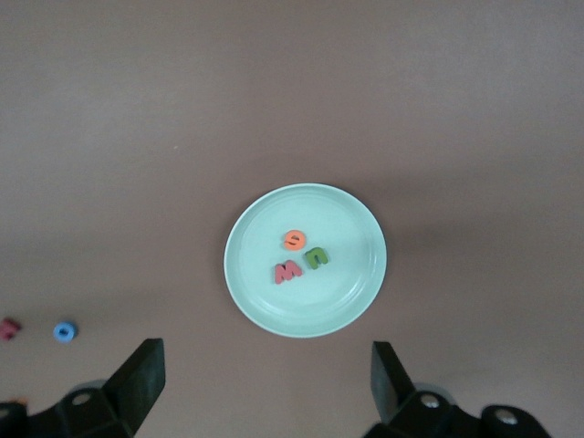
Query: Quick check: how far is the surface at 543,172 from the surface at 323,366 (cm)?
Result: 38.5 centimeters
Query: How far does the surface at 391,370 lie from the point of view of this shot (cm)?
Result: 12.2 centimeters
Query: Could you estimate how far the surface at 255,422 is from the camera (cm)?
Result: 50.8 centimeters
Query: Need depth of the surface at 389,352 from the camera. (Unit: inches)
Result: 5.2 inches
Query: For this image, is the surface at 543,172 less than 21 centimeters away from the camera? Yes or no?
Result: No
